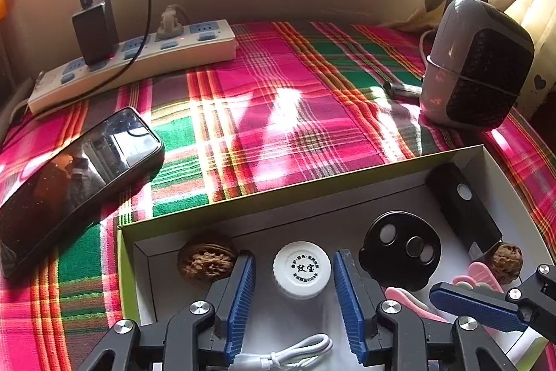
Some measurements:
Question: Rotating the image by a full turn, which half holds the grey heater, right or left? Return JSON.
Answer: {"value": "right"}

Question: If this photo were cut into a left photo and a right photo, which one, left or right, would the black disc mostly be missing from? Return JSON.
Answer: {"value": "left"}

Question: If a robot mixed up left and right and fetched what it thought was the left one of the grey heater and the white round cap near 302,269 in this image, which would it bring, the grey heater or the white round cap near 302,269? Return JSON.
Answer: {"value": "the grey heater"}

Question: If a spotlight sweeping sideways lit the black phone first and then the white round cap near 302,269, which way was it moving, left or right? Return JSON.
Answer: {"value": "right"}

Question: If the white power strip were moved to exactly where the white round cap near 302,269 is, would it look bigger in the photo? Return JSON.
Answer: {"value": "yes"}

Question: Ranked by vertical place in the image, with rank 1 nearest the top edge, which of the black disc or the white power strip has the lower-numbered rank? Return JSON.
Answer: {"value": "the white power strip"}

